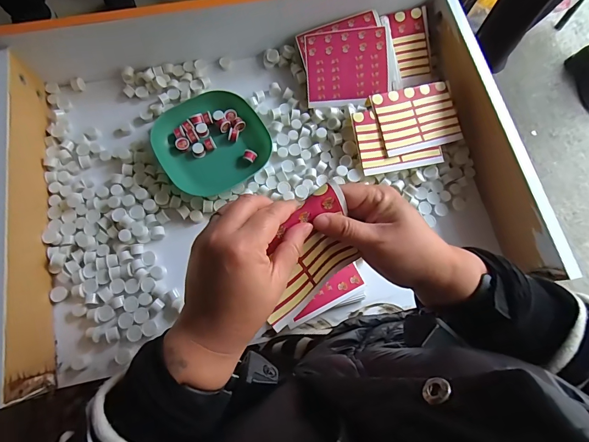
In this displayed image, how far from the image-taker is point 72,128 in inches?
17.23

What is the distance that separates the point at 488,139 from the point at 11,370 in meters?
0.577

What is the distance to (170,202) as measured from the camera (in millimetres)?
422

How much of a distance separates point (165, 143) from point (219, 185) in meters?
0.089

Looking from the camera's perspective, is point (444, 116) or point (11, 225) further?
point (444, 116)

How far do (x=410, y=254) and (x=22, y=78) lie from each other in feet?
1.622

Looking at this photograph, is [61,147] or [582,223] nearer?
[61,147]

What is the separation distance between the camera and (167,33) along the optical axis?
0.455m

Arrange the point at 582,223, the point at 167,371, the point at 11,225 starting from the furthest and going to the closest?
the point at 582,223
the point at 11,225
the point at 167,371

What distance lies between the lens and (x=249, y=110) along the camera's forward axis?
44.5 centimetres

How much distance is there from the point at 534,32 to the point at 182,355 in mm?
1618

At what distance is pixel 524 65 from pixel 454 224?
3.659 feet

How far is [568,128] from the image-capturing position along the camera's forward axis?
1.170 meters

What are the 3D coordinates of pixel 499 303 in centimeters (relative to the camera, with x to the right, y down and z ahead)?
(15.3, 6.1, 26.8)

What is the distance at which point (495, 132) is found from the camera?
421mm

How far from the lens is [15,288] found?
0.336 metres

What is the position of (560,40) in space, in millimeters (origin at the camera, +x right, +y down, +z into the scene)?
(961, -655, 1262)

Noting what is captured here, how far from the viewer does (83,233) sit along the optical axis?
40.4cm

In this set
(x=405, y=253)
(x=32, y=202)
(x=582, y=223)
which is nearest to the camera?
(x=405, y=253)

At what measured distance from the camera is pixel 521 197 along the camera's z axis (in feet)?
1.331

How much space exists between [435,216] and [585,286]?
890 millimetres

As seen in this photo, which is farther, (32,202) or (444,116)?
(444,116)

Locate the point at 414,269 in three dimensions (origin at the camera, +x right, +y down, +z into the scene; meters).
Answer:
(0.093, 0.038, 0.276)
